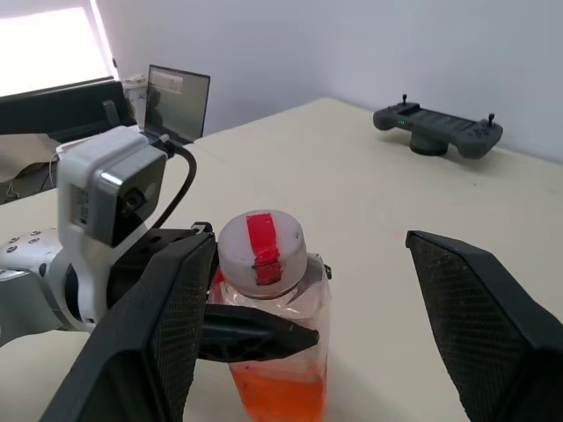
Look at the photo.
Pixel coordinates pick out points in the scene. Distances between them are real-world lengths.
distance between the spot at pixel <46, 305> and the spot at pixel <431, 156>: 0.593 metres
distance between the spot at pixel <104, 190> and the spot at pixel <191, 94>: 0.968 metres
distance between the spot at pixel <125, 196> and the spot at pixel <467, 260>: 0.137 metres
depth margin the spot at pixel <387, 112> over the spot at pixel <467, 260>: 0.568 metres
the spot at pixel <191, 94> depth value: 1.036 metres
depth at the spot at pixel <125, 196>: 0.155 metres
